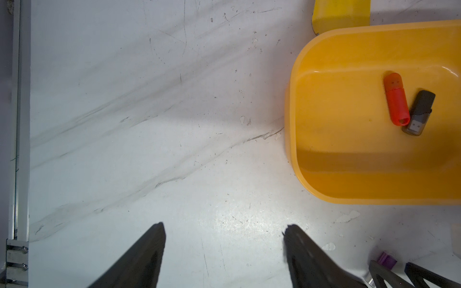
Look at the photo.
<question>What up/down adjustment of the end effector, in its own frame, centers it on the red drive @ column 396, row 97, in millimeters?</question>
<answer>43 up</answer>
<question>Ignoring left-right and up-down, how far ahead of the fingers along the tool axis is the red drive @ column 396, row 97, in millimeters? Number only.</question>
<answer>145</answer>
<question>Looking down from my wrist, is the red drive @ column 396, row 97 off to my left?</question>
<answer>No</answer>
